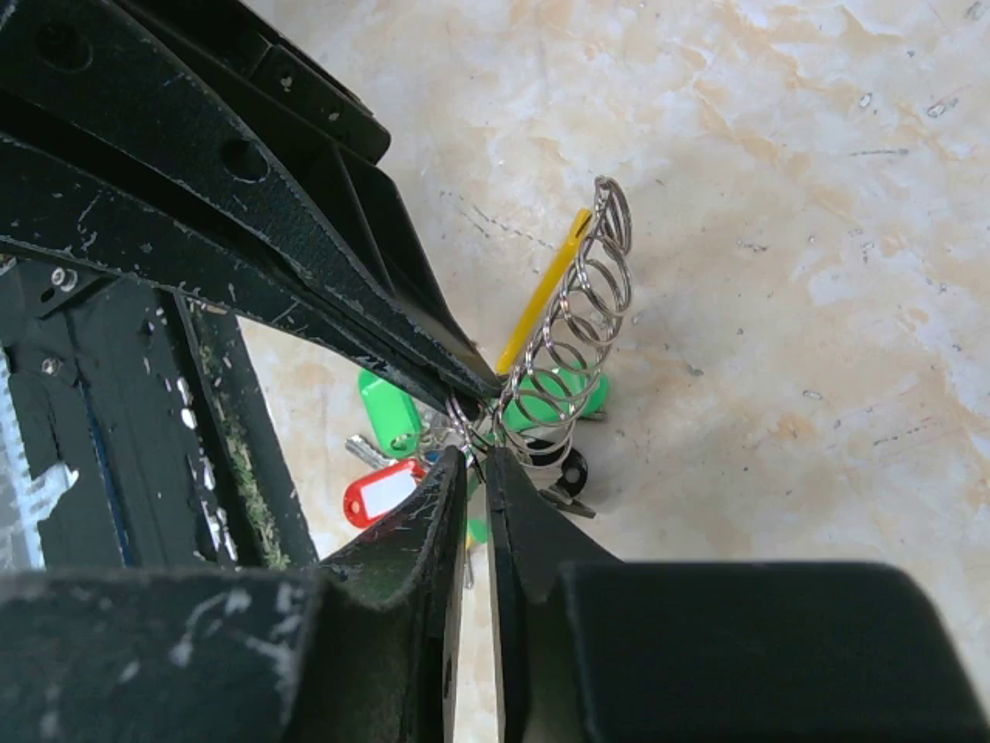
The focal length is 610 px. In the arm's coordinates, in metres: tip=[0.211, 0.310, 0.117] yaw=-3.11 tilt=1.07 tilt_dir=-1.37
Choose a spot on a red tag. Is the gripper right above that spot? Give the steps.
Red tag: pixel (376, 494)
Where the gripper would land: (559, 468)
Offset right in the picture ~ -0.083 m
Offset up in the picture ~ -0.010 m
Picture right, in the arm's axes = (cos(yaw), sin(yaw)) = (cos(-3.11), sin(-3.11)) = (-1.000, -0.032)
Picture up, in the arm's axes = (-sin(yaw), cos(yaw)) = (0.032, -1.000)
Move = offset right * picture right + offset up * picture up = -0.083 * (-1.000, -0.032) + (-0.010) * (0.032, -1.000) = (0.083, 0.013) m
Goal = tip + move = (0.211, 0.310) + (0.083, 0.013) = (0.294, 0.323) m
Distance to move = sqrt(0.083**2 + 0.013**2) = 0.084 m
Lined up (within 0.02 m)? 0.084 >= 0.02, so no
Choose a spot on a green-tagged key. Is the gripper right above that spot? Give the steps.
Green-tagged key: pixel (393, 417)
Where the gripper would land: (559, 468)
Offset right in the picture ~ -0.076 m
Offset up in the picture ~ 0.023 m
Picture right, in the arm's axes = (cos(yaw), sin(yaw)) = (cos(-3.11), sin(-3.11)) = (-1.000, -0.032)
Picture up, in the arm's axes = (-sin(yaw), cos(yaw)) = (0.032, -1.000)
Move = offset right * picture right + offset up * picture up = -0.076 * (-1.000, -0.032) + 0.023 * (0.032, -1.000) = (0.077, -0.021) m
Goal = tip + move = (0.211, 0.310) + (0.077, -0.021) = (0.288, 0.289) m
Distance to move = sqrt(0.077**2 + (-0.021)**2) = 0.080 m
Lined up (within 0.02 m)? 0.080 >= 0.02, so no
